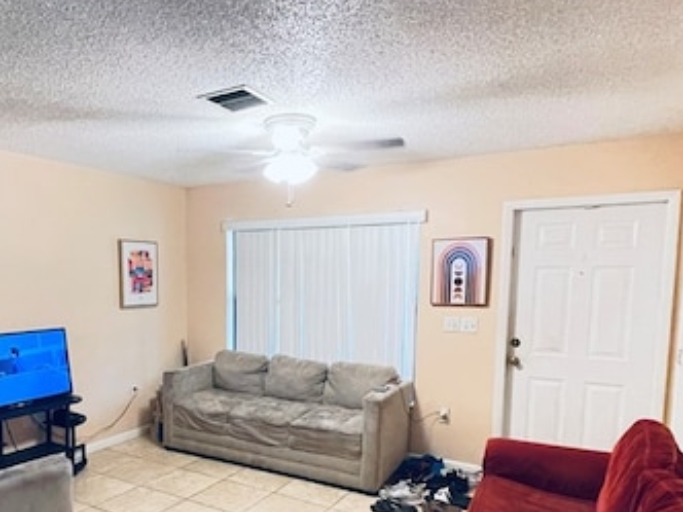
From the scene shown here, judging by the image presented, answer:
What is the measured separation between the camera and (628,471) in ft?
7.25

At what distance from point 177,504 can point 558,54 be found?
3191 millimetres

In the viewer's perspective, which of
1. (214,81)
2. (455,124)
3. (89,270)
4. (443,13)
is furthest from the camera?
(89,270)

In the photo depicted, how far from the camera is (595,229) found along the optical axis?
4042mm

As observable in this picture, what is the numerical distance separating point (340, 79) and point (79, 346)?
3035 millimetres

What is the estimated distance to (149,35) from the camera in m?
2.04

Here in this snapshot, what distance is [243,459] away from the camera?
159 inches

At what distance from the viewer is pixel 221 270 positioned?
5185 millimetres

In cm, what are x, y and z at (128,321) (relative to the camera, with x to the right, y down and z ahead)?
(-196, 60, 460)

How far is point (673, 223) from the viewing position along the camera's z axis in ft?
12.5

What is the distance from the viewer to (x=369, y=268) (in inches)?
183

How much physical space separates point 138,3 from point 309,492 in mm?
3109

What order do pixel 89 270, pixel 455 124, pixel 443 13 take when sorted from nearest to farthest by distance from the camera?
pixel 443 13
pixel 455 124
pixel 89 270

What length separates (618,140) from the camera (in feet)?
13.1

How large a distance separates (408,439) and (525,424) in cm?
87

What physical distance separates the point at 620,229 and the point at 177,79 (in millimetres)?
3045

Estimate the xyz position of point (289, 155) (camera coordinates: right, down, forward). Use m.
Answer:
(-0.32, -0.54, 3.07)

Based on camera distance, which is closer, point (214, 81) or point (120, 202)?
point (214, 81)

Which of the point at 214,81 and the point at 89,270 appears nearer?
the point at 214,81

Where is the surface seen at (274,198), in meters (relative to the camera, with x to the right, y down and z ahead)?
(-0.65, -0.50, 4.98)

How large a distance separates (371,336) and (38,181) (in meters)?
2.93

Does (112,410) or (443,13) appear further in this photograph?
(112,410)

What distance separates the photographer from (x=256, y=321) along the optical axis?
5065 millimetres
